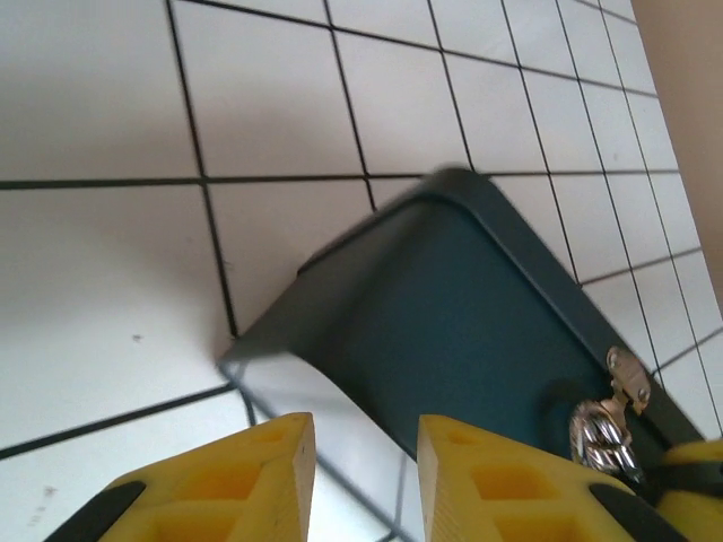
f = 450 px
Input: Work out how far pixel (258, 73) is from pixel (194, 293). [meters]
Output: Just about 0.128 meters.
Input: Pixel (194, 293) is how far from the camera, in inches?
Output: Roughly 8.1 inches.
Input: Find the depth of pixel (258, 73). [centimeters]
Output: Maybe 24.6 centimeters.
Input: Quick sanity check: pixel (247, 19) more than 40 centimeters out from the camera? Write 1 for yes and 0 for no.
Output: 0
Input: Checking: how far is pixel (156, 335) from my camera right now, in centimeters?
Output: Estimated at 19.3 centimeters.
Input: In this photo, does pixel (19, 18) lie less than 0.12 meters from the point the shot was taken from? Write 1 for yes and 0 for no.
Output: 0
